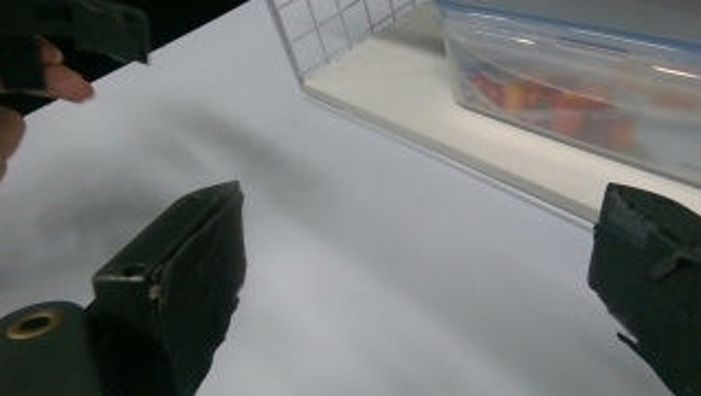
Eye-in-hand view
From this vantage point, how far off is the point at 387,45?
0.37 meters
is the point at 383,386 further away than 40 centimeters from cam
No
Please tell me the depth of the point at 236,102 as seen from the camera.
0.39 meters
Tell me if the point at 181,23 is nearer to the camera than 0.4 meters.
No
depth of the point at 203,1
0.67 meters
